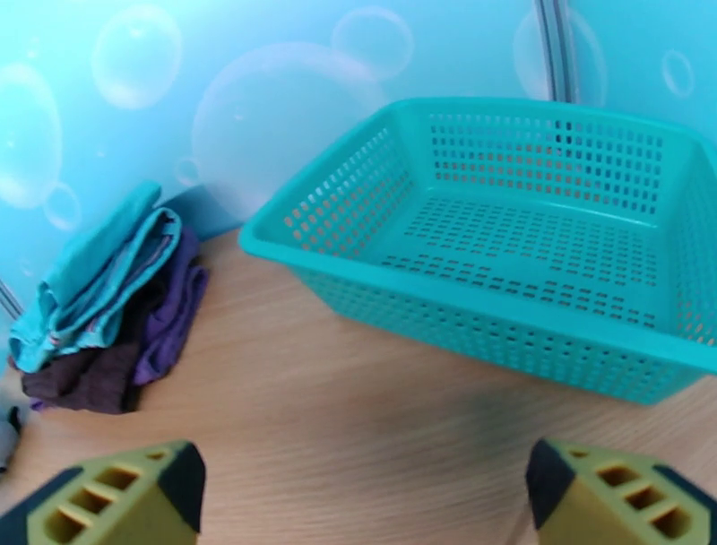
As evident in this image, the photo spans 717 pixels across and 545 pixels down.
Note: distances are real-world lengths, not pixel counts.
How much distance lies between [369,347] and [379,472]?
104 millimetres

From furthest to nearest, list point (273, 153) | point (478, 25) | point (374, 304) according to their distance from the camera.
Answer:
1. point (273, 153)
2. point (478, 25)
3. point (374, 304)

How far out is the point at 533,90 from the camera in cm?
43.8

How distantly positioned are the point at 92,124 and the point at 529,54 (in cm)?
63.2

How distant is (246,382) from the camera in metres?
0.300

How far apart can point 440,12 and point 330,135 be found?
0.223m

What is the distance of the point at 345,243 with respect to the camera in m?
0.340

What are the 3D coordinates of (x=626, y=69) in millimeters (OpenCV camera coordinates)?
(290, -237, 285)

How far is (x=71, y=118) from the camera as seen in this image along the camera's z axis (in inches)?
15.04

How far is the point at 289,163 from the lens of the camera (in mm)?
490

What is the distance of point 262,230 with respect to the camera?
0.898 ft

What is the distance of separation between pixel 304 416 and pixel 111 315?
0.204 metres

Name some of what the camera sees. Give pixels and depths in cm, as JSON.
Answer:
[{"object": "purple cloth", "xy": [175, 309], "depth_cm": 36.1}]

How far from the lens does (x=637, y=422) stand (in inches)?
7.10

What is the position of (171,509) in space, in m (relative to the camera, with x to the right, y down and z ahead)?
(-0.048, 0.055, 0.068)

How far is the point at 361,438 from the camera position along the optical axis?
23.8cm

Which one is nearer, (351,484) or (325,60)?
(351,484)

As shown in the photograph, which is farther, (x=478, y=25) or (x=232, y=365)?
(x=478, y=25)
